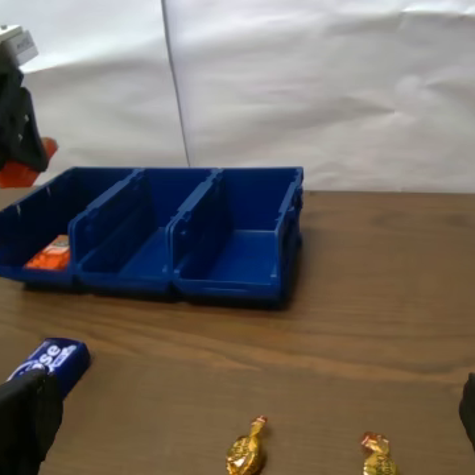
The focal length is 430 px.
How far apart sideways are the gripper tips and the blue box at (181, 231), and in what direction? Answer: 8.0 centimetres left
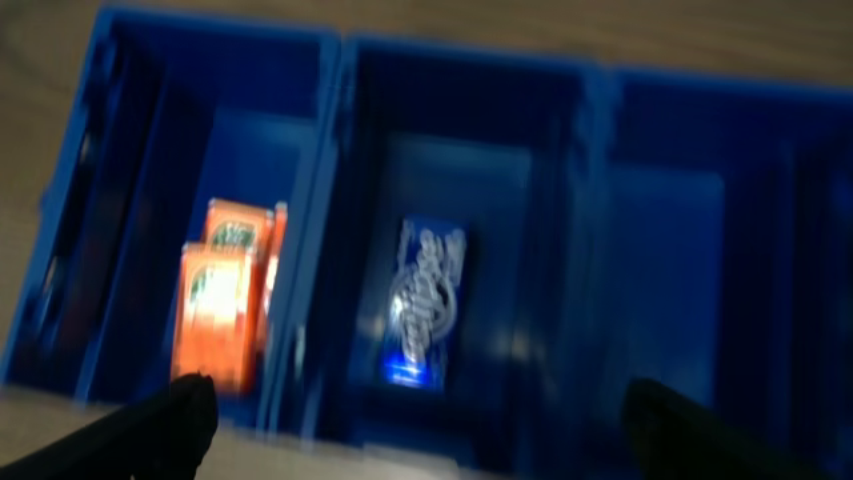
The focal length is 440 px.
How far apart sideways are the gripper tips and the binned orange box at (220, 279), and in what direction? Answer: 9.7 centimetres left
